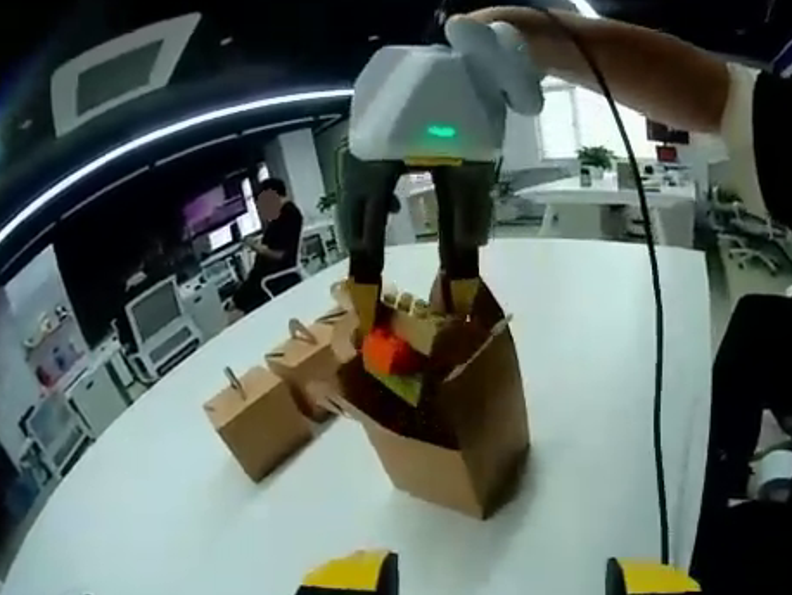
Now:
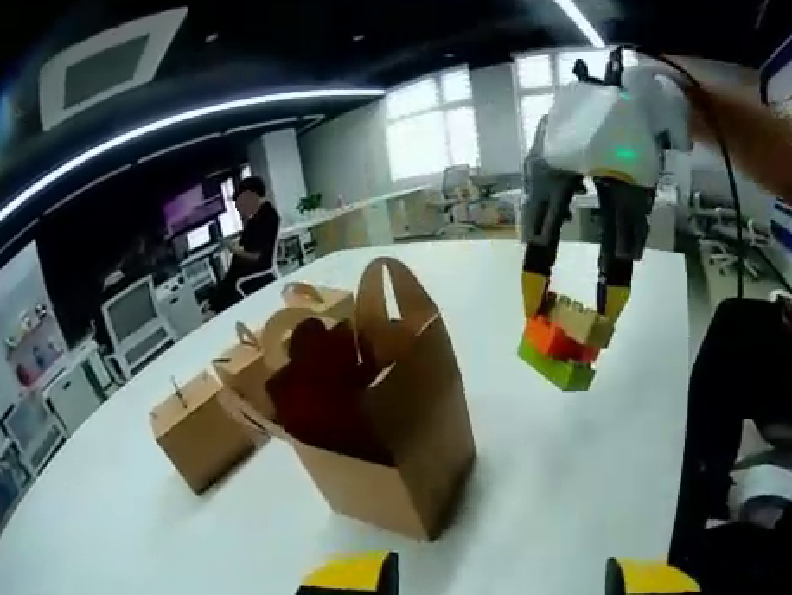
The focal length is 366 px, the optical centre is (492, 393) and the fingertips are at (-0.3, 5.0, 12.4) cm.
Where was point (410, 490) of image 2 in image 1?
[471, 472]
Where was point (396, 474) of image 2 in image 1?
[459, 458]
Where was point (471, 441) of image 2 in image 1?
[526, 430]
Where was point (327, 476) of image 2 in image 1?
[396, 459]
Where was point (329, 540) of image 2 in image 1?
[387, 521]
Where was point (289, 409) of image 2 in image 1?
[361, 397]
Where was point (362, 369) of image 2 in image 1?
[427, 362]
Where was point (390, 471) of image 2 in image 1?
[455, 454]
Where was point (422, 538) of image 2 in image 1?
[479, 517]
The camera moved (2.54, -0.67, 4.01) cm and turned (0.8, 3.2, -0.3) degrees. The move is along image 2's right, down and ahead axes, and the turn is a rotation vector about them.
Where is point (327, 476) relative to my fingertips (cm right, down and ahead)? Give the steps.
Match in image 1: (396, 459)
Lens distortion: too large to triangulate
Depth ≈ 23.6 cm
Right of the camera ≈ -11.7 cm
Down from the camera ≈ 5.8 cm
From the fingertips = (right, down, depth) - fingertips = (-11.7, 5.8, 23.6) - (-0.3, 5.0, 12.4) = (-11.4, 0.8, 11.2) cm
Between the fingers? no
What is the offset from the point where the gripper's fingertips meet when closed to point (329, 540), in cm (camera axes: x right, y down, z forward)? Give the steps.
Match in image 1: (387, 521)
Lens distortion: too large to triangulate
Depth ≈ 25.1 cm
Right of the camera ≈ -12.9 cm
Down from the camera ≈ 11.5 cm
From the fingertips = (right, down, depth) - fingertips = (-12.9, 11.5, 25.1) - (-0.3, 5.0, 12.4) = (-12.6, 6.5, 12.7) cm
Between the fingers? no
